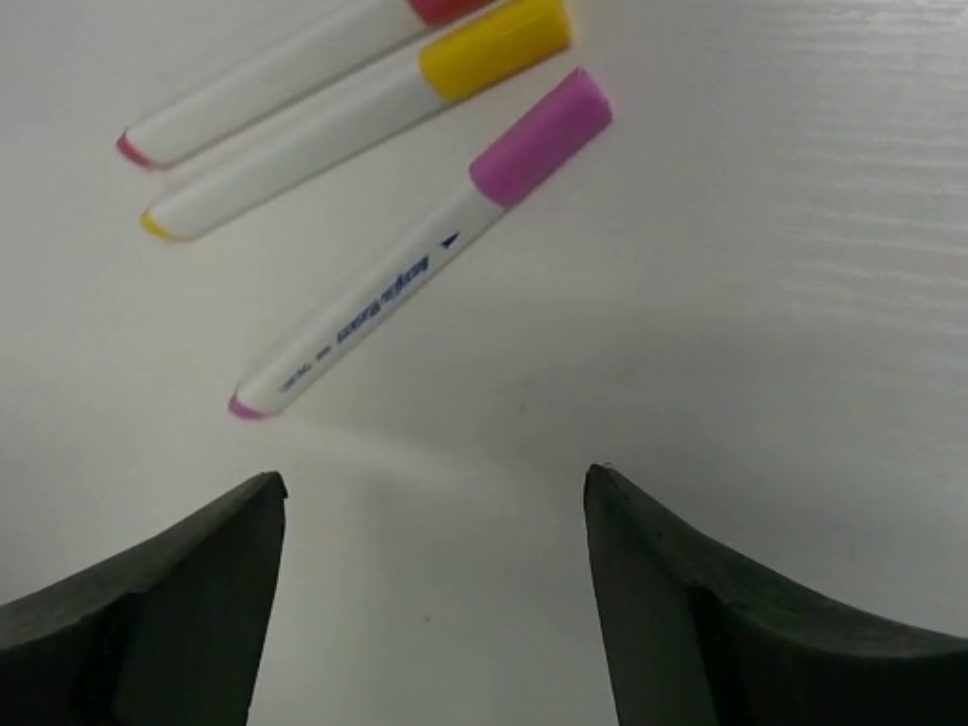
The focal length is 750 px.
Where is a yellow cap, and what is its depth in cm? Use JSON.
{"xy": [525, 31], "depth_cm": 14.7}
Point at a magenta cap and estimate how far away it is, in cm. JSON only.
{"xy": [563, 122], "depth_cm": 14.8}
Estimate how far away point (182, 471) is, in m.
0.223
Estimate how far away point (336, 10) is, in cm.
16.7
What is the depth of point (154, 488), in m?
0.230
